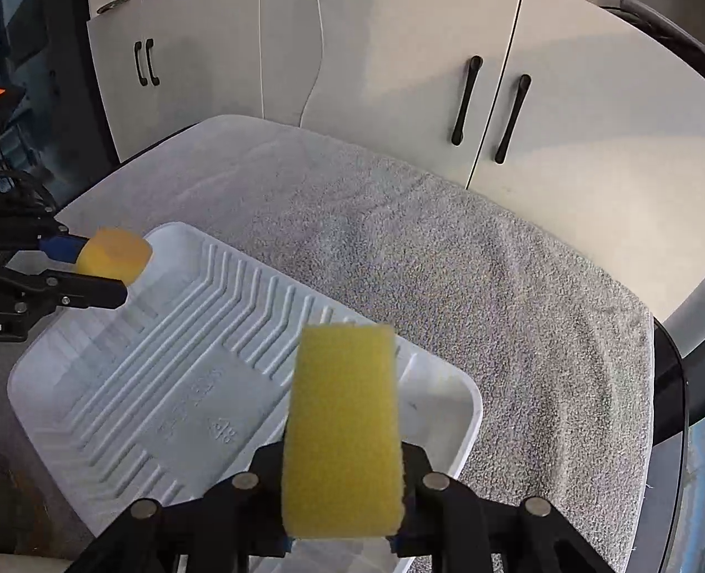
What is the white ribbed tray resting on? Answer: A grey cloth
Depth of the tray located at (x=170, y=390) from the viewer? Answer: 19.0 cm
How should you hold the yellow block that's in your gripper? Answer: Grip it just firmly enough to hold it, since it looks soft and could be squashed.
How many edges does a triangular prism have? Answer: Nine
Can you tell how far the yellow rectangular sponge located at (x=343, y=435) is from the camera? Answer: 6.7 cm
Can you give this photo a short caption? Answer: Two grippers at work over a tray
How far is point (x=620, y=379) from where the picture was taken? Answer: 22.6 cm
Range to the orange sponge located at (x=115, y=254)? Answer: 15.5 cm
